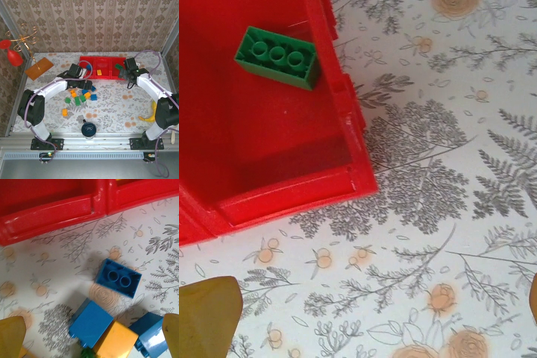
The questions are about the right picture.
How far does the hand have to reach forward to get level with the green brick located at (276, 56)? 18.6 cm more.
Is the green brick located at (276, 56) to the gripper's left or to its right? Left for the green brick located at (276, 56).
